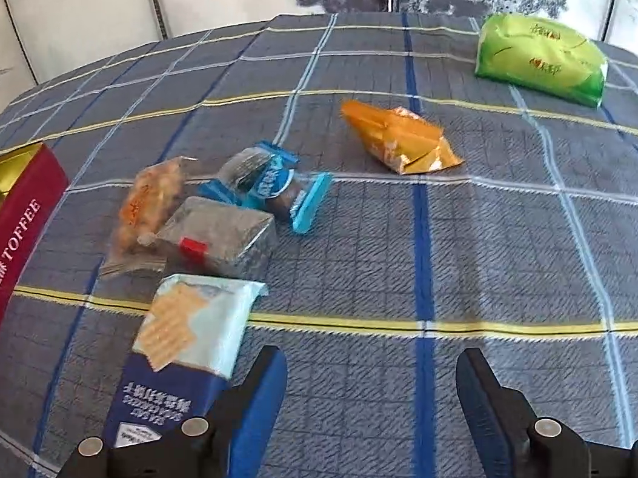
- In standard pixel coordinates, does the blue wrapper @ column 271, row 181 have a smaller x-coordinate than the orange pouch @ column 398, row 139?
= yes
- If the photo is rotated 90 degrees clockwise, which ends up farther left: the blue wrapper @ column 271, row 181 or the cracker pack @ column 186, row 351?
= the cracker pack
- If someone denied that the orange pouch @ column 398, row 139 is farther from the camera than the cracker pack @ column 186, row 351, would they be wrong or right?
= wrong
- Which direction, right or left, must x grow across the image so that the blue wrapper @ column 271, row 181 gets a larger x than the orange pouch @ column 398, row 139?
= left
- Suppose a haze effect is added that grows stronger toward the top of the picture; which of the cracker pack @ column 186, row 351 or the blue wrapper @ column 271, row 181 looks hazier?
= the blue wrapper
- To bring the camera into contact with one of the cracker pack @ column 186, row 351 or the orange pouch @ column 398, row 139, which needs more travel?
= the orange pouch
